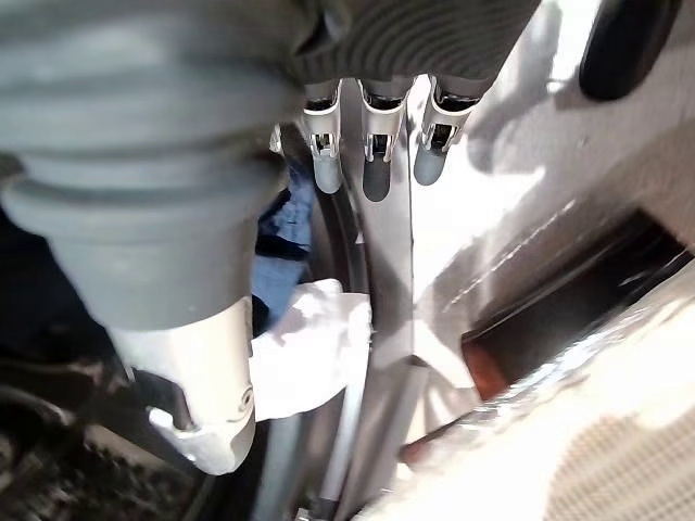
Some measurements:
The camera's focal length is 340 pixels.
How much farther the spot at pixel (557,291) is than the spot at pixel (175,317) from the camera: 514 mm.
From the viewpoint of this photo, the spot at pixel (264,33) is 46 mm away.
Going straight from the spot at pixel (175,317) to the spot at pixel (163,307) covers 3 mm.
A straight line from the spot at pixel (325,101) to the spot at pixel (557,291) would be 603 mm long.
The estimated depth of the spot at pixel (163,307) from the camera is 67 mm.
